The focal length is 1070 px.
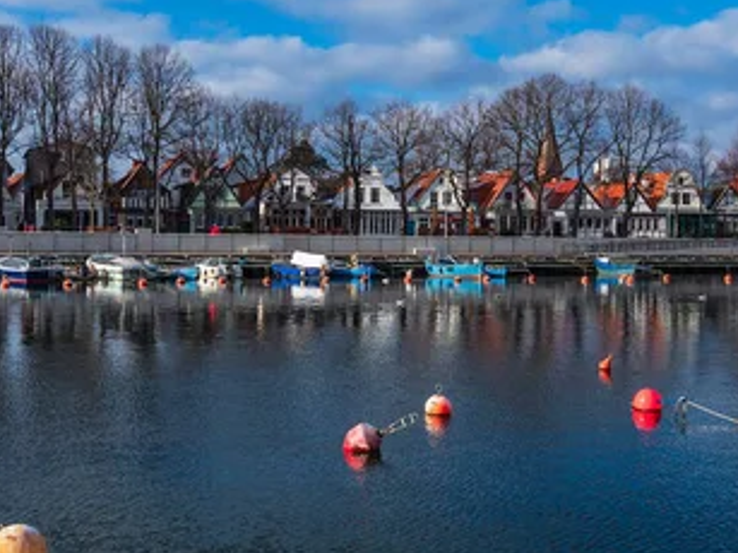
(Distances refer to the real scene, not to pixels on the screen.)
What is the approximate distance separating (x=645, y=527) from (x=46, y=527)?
32.1 feet

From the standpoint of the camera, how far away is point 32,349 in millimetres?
39085

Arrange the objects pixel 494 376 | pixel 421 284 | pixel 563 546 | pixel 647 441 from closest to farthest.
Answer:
1. pixel 563 546
2. pixel 647 441
3. pixel 494 376
4. pixel 421 284

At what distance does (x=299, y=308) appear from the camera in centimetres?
5680

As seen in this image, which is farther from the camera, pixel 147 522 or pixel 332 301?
pixel 332 301

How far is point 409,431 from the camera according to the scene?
24.9 meters

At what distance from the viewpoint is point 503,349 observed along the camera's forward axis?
39943mm

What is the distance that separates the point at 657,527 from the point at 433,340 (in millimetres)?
25480

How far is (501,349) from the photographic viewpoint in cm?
3992

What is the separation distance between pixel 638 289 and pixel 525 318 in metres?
24.7

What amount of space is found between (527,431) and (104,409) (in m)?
10.7

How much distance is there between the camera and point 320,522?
58.7ft

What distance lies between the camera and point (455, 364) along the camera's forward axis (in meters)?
35.8

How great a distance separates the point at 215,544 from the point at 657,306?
156ft

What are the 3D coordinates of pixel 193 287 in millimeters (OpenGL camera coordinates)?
(-11728, -704, -72200)

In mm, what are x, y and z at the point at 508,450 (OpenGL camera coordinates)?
(3005, -3739, -23023)

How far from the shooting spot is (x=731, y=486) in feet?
66.1

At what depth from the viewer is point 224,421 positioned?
1025 inches

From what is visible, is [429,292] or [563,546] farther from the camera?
[429,292]

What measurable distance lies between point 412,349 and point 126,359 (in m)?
10.3

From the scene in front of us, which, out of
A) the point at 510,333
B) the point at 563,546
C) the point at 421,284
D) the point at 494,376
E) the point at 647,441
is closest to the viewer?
the point at 563,546

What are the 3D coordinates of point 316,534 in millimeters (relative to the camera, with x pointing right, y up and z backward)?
(-832, -4112, -17276)
